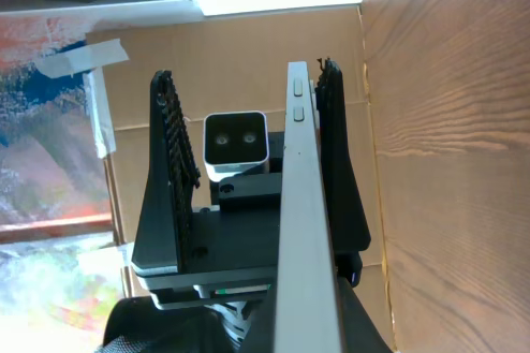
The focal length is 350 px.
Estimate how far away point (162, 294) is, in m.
0.151
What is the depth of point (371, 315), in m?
0.820
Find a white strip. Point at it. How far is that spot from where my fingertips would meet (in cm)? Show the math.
Where the fingertips would meet: pixel (298, 308), depth ≈ 9.5 cm
White strip: pixel (101, 54), depth ≈ 74.8 cm
Forward = object depth − fingertip depth = 74.8 − 9.5 = 65.3 cm
Right of the fingertips ≈ -42.8 cm
Down from the fingertips ≈ -30.9 cm
Distance = √(forward² + right² + down²) = √(65.3² + (-42.8)² + (-30.9)²) = 84.0 cm
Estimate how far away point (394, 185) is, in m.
0.692
